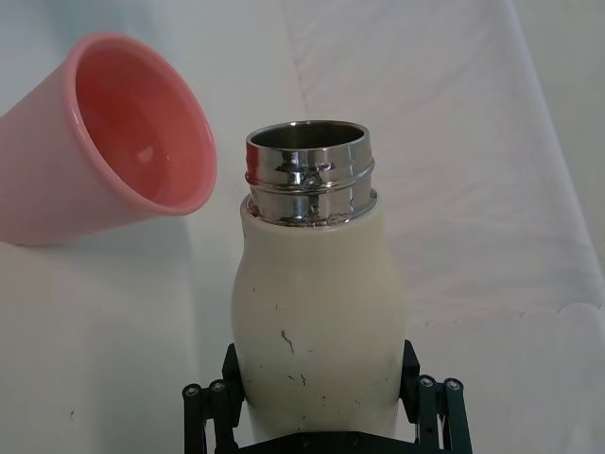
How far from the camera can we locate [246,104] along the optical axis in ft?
1.30

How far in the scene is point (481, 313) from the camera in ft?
1.50

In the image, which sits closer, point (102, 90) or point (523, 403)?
point (102, 90)

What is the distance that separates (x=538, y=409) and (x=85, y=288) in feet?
1.58

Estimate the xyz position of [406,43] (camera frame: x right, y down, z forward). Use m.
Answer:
(0.136, -0.256, 0.498)

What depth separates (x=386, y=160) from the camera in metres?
0.51

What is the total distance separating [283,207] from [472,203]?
16.39 inches

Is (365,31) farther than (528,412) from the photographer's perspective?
Yes

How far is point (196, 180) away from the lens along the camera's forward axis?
0.16 meters

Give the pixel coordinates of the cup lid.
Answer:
(123, 180)

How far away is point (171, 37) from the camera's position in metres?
0.30

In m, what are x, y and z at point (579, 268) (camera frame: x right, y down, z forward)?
(0.308, 0.040, 0.415)

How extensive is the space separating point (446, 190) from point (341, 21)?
29.0 centimetres

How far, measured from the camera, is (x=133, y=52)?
137 millimetres

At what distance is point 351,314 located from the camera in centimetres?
12.0

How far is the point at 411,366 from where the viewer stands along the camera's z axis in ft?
0.50

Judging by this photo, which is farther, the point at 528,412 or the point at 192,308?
the point at 528,412

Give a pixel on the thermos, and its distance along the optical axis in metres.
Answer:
(316, 302), 0.118 metres

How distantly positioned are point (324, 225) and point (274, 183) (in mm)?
19
